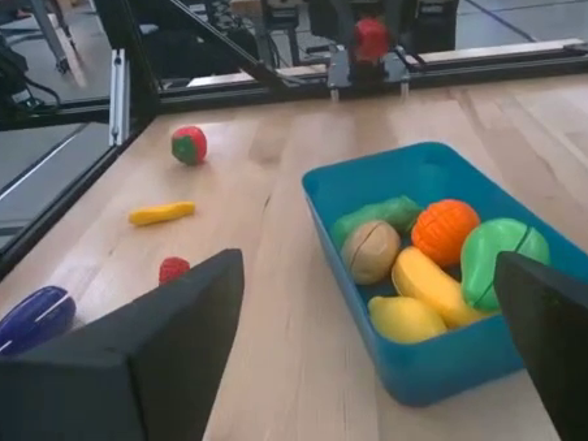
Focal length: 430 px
Is the ridged orange toy still farther away than 0.4 meters along the line the tool tip is pointing?
No.

Is the curved yellow banana at pixel <423, 284> still farther away than 0.082 meters along the line the tool tip is pointing?
Yes.

Is the shallow rectangular teal-blue plastic tupperware still farther away than 0.1 meters along the line the tool tip is pointing?
No.

In the wrist view, how should the gripper be shifted to sit in line with the shallow rectangular teal-blue plastic tupperware?
Right: 0.040 meters, down: 0.100 meters.

Operator question: is the ridged orange toy on the right of the gripper?
Yes.

how much to nudge the hand left or right for the curved yellow banana at pixel <423, 284>
Right: 0.048 meters.

